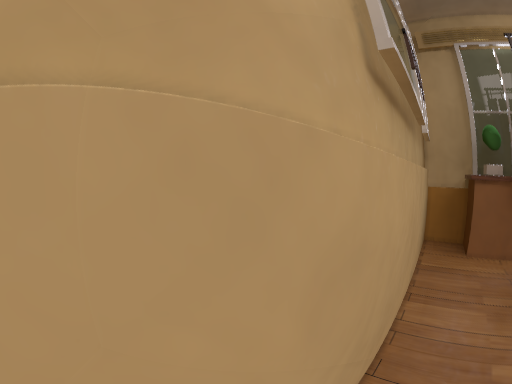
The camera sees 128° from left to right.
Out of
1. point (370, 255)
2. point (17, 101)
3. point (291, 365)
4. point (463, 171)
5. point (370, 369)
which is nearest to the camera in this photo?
point (17, 101)

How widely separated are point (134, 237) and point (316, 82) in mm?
374

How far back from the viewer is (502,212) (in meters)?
1.385

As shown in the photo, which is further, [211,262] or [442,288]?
[442,288]

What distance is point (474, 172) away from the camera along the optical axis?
6.426 ft

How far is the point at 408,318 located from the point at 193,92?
160.4 centimetres

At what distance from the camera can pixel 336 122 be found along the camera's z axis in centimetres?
41.8

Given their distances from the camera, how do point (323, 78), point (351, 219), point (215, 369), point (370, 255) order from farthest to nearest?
point (370, 255), point (323, 78), point (351, 219), point (215, 369)

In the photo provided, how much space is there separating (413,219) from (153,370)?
4.475ft

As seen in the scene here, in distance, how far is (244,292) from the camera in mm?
181

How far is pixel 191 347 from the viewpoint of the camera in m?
0.143

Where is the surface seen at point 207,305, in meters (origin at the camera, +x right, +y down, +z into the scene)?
(-0.036, 0.085, 0.154)

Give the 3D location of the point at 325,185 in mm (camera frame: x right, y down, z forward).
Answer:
(84, -8, 268)

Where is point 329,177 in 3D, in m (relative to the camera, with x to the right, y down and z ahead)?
(0.091, -0.018, 0.274)

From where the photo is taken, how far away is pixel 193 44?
0.643 feet

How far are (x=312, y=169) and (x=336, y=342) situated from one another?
34.9cm

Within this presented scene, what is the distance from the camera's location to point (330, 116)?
399mm

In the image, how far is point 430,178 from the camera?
8.270 ft

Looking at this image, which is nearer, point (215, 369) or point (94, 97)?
point (94, 97)

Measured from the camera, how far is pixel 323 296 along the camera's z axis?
288 millimetres

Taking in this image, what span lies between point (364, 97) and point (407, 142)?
34.92 inches

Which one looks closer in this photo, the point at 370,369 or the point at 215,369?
the point at 215,369

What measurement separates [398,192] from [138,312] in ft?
2.465
